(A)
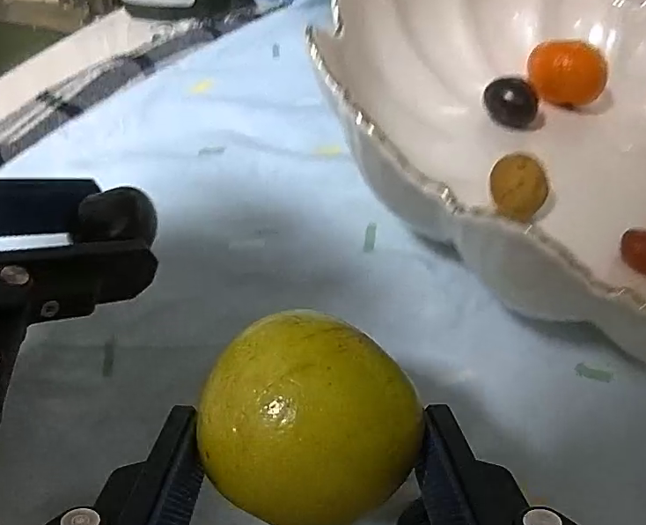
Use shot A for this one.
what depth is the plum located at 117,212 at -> 149mm.
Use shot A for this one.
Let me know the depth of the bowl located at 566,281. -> 129mm.
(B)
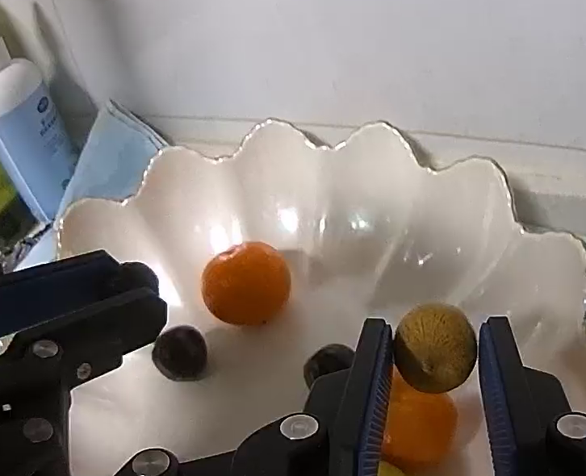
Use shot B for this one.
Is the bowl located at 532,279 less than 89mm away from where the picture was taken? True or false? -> False.
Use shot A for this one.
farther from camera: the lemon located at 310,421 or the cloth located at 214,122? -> The cloth.
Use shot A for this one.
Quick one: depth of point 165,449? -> 98mm.
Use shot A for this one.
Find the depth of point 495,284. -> 164mm.
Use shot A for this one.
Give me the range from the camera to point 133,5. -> 385mm.
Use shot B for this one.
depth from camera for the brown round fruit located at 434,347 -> 111mm.
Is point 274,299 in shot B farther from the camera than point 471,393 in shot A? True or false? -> True.
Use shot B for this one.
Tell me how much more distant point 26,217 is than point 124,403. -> 144mm.
